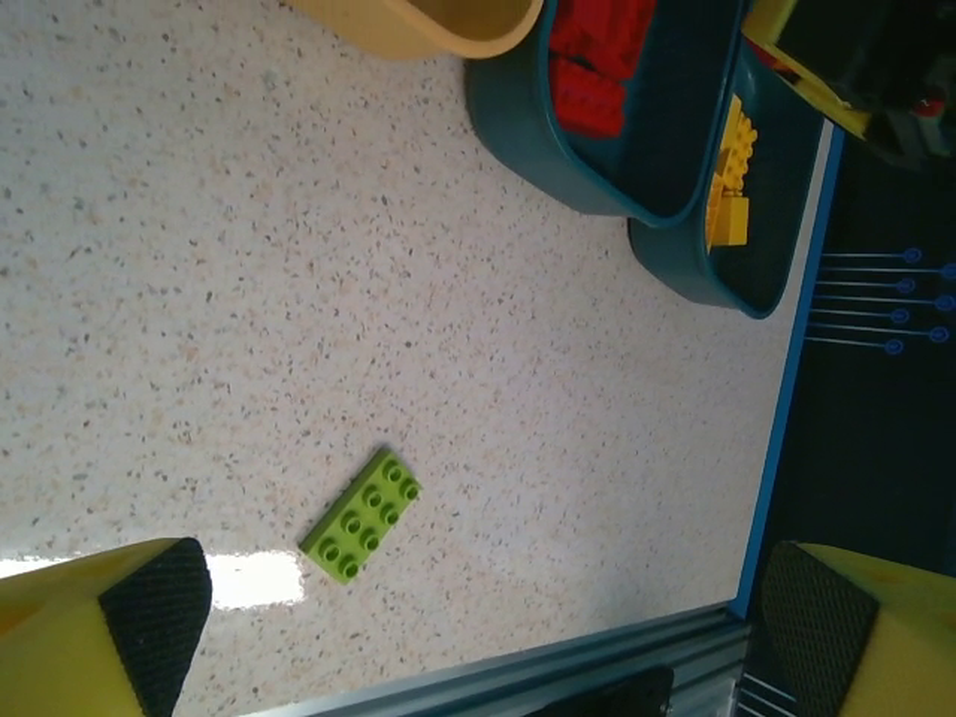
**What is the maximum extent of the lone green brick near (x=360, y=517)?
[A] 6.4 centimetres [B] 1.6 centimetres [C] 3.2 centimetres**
[A] 6.4 centimetres

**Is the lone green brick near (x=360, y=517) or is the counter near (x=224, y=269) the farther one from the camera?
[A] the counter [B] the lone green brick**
[B] the lone green brick

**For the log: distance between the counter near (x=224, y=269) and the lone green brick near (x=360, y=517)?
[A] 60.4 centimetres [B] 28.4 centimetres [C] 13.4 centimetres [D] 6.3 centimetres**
[C] 13.4 centimetres

